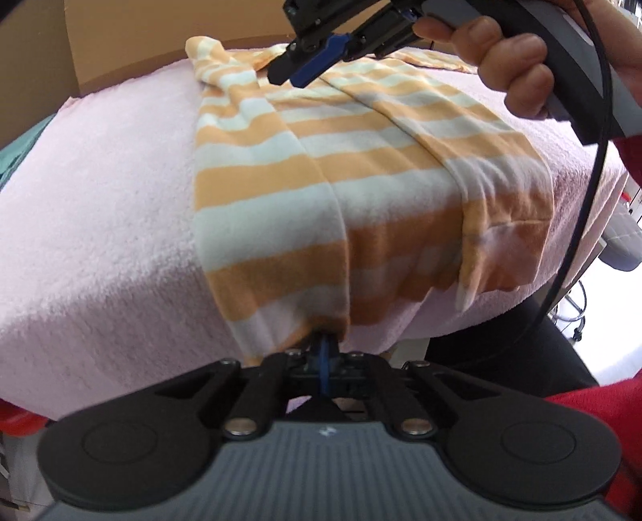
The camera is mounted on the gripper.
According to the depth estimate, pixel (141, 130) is 7.2 inches from the camera.
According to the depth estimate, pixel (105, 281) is 4.0 inches from the camera.
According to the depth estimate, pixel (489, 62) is 4.1 inches from the camera.
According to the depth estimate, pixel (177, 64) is 12.9 inches from the camera.
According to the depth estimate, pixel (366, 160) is 5.5 inches from the camera.
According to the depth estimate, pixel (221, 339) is 5.4 inches from the camera.
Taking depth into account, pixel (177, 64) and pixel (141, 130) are 10.0 inches apart.
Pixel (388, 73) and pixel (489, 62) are 6.2 inches apart.
